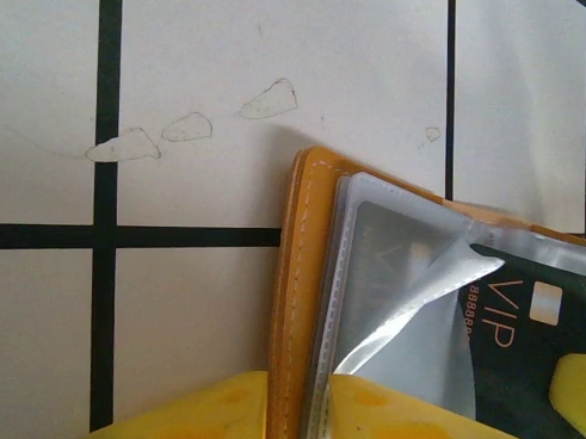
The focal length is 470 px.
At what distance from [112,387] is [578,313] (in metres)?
0.118

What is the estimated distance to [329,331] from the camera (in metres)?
0.097

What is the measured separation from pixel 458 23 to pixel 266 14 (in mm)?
73

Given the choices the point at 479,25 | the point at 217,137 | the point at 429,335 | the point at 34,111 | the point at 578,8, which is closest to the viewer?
the point at 34,111

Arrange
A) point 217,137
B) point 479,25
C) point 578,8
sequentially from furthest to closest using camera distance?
point 578,8, point 479,25, point 217,137

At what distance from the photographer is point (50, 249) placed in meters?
0.076

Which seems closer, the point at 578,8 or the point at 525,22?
the point at 525,22

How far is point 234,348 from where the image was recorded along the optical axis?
0.097m

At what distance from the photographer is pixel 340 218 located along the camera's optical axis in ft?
0.330

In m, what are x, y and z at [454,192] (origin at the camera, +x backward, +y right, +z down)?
(-0.144, 0.049, -0.008)

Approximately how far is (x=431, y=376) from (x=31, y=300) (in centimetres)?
9.4

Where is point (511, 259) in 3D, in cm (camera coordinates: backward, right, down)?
(-13.0, 6.0, 1.1)

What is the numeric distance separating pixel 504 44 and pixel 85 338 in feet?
0.514

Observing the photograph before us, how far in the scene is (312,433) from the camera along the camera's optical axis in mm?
94

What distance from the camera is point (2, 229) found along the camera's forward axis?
0.072m

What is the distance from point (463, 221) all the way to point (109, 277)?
0.308 feet

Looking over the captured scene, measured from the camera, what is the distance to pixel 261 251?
101 millimetres

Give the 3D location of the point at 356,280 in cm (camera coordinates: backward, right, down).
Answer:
(-10.2, 1.4, 1.3)

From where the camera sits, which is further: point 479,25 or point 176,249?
point 479,25

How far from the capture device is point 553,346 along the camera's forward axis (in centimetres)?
12.6

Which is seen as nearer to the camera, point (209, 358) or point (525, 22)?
point (209, 358)

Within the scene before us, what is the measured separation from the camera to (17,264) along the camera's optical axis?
0.241 feet
